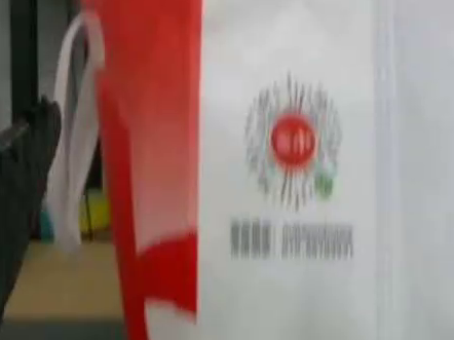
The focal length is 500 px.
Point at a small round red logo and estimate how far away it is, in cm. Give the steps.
Location: (293, 135)
Edge pixels: (270, 141), (315, 141)
Apparent span = 315 - 270 = 45 px
Physical span: about 2.1 cm
Depth = focal length * physical span / apparent span = 500 * 2.1 / 45 = 23.3 cm
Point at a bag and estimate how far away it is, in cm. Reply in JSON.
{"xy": [330, 284], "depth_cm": 22.7}
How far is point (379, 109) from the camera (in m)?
0.230
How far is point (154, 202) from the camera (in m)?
0.246
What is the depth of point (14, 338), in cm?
54.0
